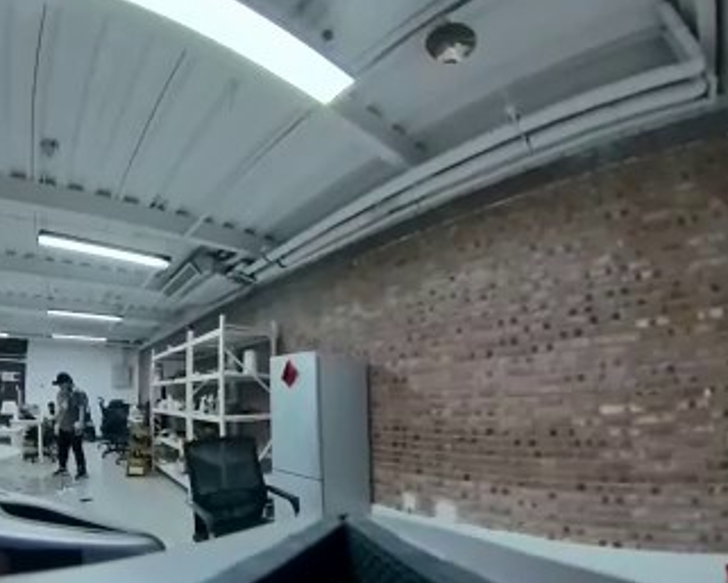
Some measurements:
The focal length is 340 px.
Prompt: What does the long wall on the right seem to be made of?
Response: It seems to be made of bricks.

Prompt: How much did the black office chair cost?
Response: I can't tell its price from a photo.

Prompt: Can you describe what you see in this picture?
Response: I see an indoor workspace with a mesh-backed office chair, a tall pale cabinet or fridge, white shelving, a long wall on the right, and a person standing in the background on the left.

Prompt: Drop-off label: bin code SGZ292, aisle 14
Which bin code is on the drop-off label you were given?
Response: It's SGZ292.

Prompt: is the camera less than 1 m away from the spot at pixel <239, 180>
(yes/no)
Response: No.

